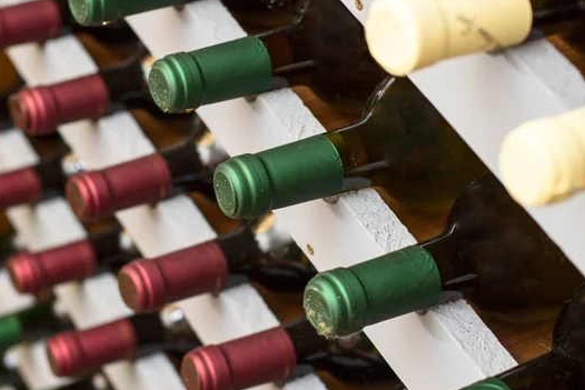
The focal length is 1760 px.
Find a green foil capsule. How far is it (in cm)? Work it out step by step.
Position in the image: (372, 291)
Endpoints: (306, 312), (437, 270)
Size in pixels = sqrt((437 - 306)^2 + (312 - 270)^2) = 138 px
Actual size: about 5.9 cm
Distance = focal length * actual size / size in pixels = 1760 * 5.9 / 138 = 75.2 cm
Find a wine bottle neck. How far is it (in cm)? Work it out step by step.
Position in the image: (448, 259)
Endpoints: (438, 235), (459, 289)
Size in pixels = sqrt((459 - 438)^2 + (289 - 235)^2) = 58 px
Actual size: about 2.7 cm
Distance = focal length * actual size / size in pixels = 1760 * 2.7 / 58 = 81.9 cm
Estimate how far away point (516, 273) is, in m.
0.82
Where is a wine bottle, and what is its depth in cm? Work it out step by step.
Position in the image: (453, 269)
Endpoints: (304, 302), (559, 249)
Size in pixels = sqrt((559 - 304)^2 + (302 - 249)^2) = 260 px
Actual size: about 12.1 cm
Distance = focal length * actual size / size in pixels = 1760 * 12.1 / 260 = 81.9 cm
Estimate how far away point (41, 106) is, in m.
0.98
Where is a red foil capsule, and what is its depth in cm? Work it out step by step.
Position in the image: (238, 365)
Endpoints: (182, 380), (294, 349)
Size in pixels = sqrt((294 - 182)^2 + (380 - 349)^2) = 116 px
Actual size: about 5.6 cm
Distance = focal length * actual size / size in pixels = 1760 * 5.6 / 116 = 85.0 cm
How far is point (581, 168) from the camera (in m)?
0.63
